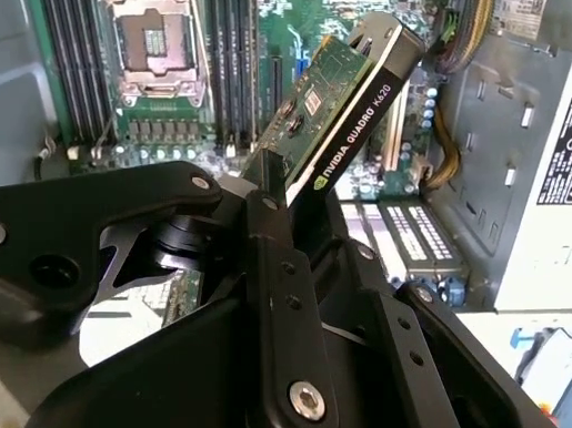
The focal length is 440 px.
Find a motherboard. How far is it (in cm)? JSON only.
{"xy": [177, 42], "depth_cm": 34.2}
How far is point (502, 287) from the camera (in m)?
0.285
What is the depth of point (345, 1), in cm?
33.2
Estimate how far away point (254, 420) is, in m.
0.062
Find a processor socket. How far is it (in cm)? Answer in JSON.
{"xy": [154, 16], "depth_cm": 33.3}
